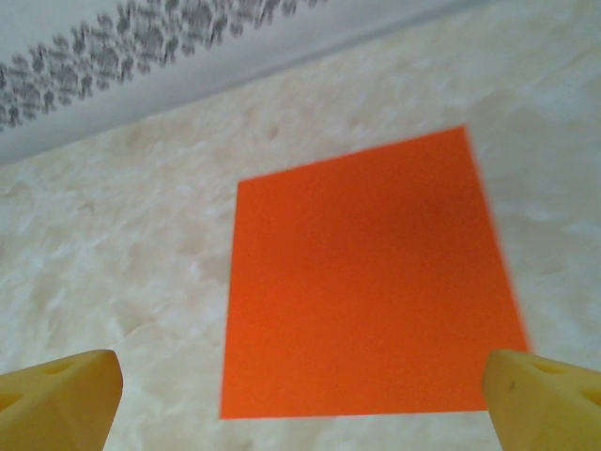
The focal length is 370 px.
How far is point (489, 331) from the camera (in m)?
0.214
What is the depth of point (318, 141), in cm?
32.8
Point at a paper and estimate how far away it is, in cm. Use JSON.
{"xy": [366, 283], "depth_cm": 25.4}
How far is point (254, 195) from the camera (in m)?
0.325
